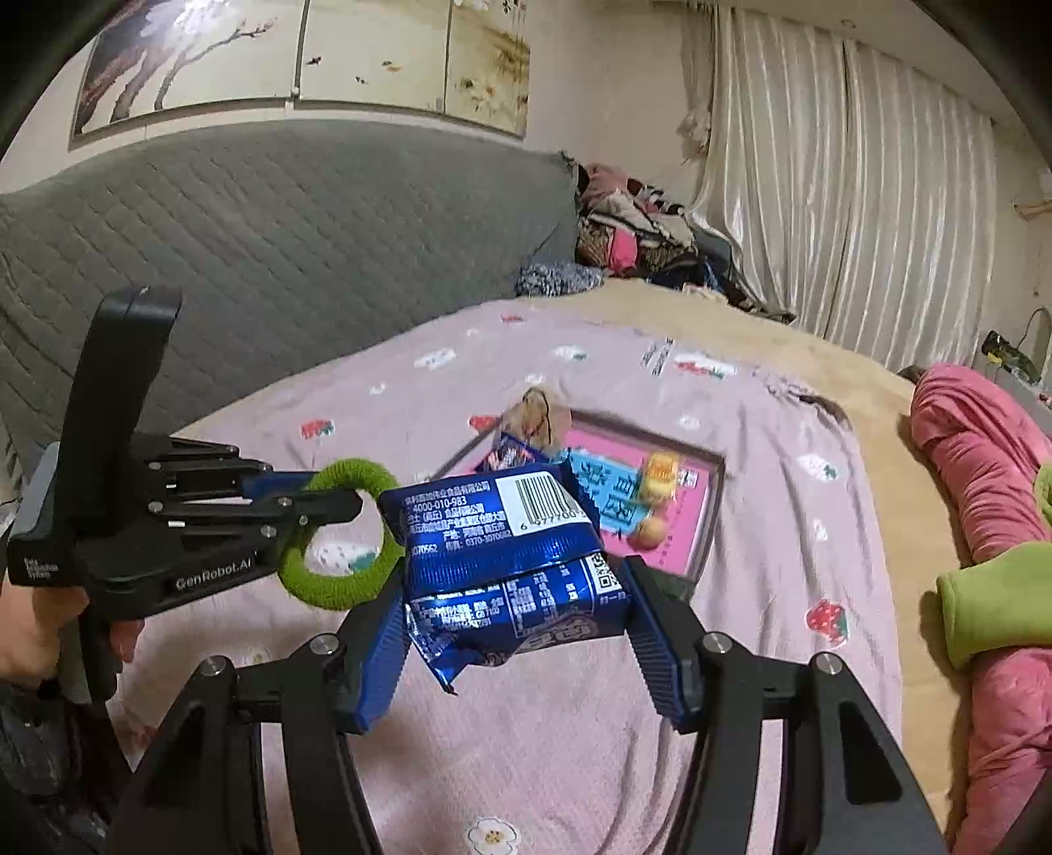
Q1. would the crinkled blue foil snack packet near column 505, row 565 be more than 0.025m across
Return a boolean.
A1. true

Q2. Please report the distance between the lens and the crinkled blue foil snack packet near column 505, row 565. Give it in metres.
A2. 0.102

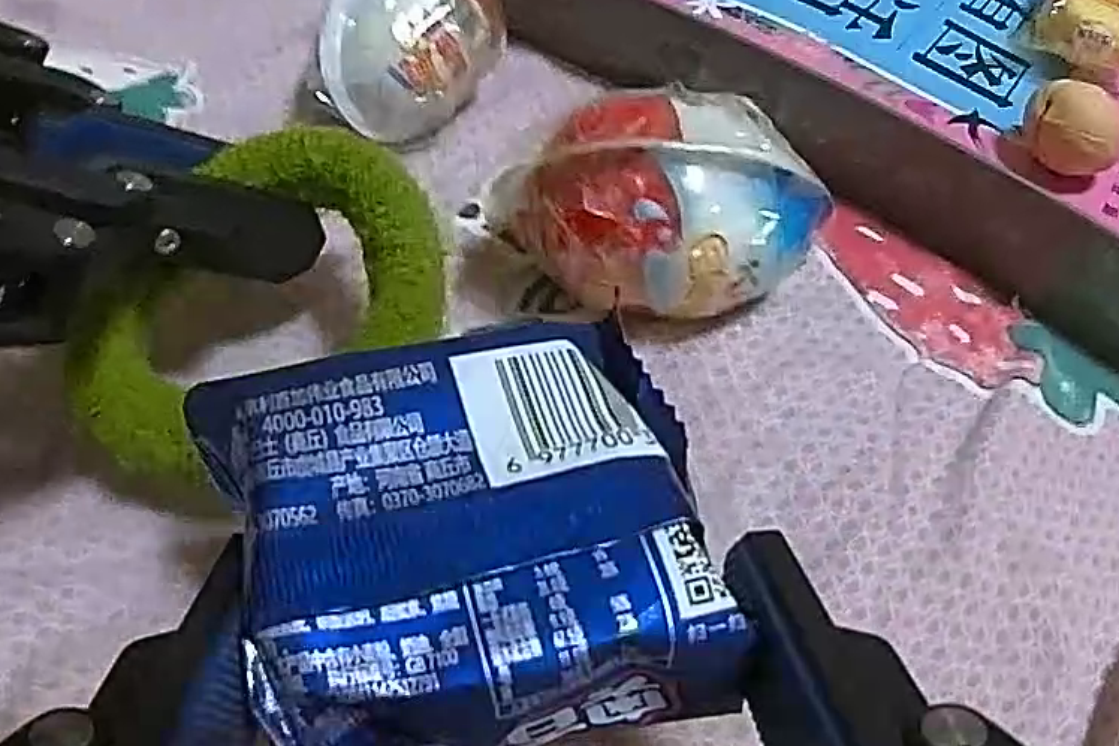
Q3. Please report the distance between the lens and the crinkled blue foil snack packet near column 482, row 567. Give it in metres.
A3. 0.100

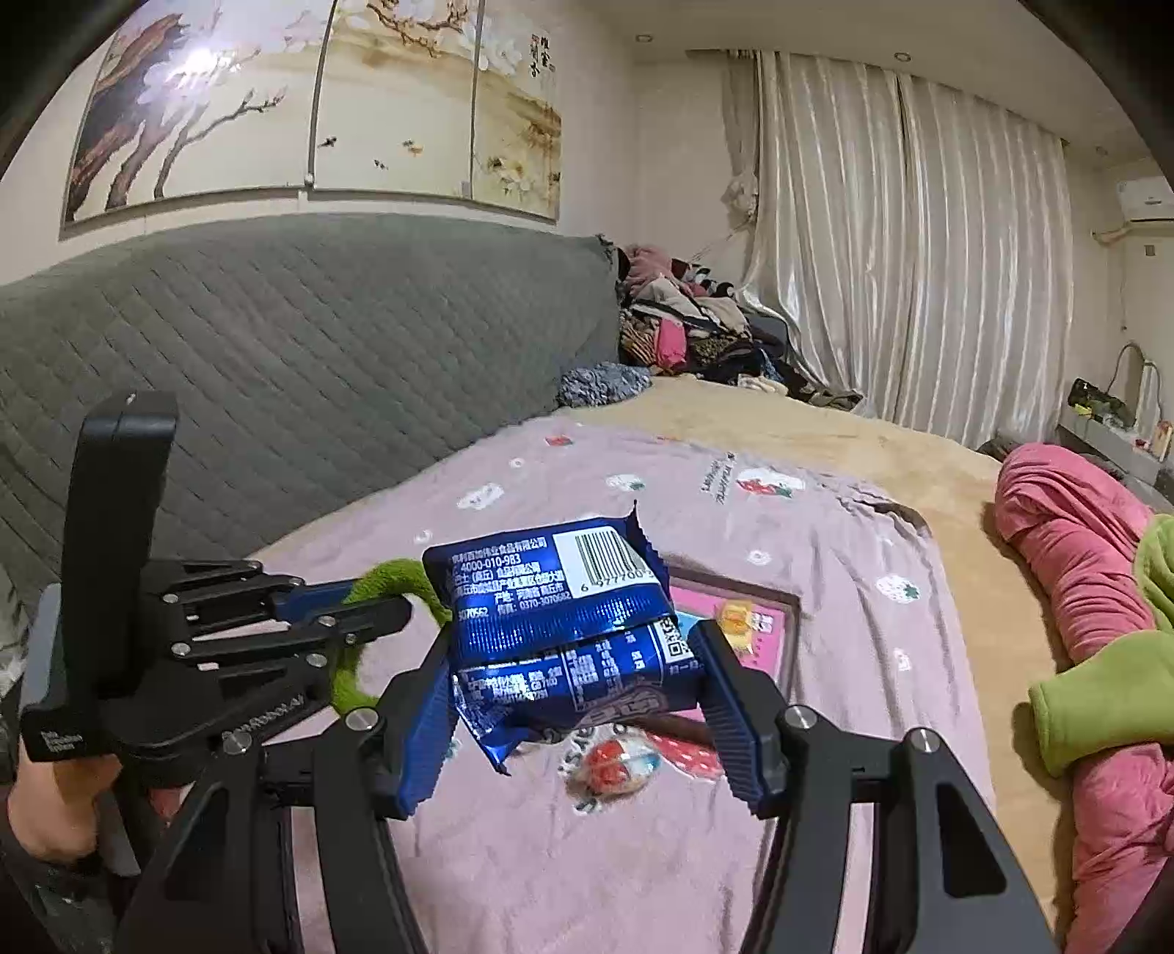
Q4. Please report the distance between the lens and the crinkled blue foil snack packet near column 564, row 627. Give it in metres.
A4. 0.102

